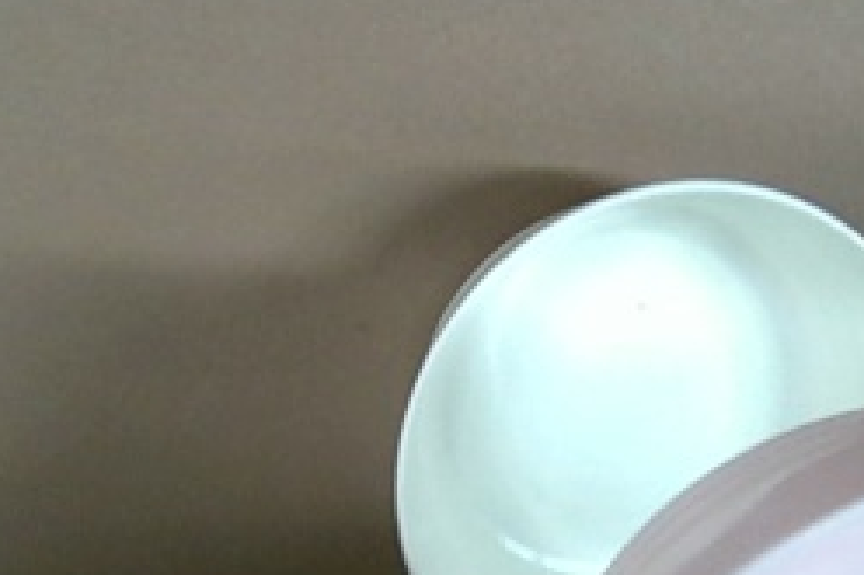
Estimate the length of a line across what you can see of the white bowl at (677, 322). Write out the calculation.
True span ≈ 11.2 cm
Opposite edges: (404, 559), (847, 227)
Span in the image = sqrt((847 - 404)^2 + (559 - 227)^2) = 554 px
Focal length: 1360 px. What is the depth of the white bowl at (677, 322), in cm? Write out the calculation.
Distance from the camera = focal length * true span / span in the image = 1360 * 11.2 / 554 = 27.5 cm
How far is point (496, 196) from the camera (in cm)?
29.3
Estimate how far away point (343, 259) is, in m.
0.290
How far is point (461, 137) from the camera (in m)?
0.288
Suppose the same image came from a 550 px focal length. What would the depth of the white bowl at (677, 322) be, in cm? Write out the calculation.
Distance from the camera = focal length * true span / span in the image = 550 * 11.2 / 554 = 11.1 cm
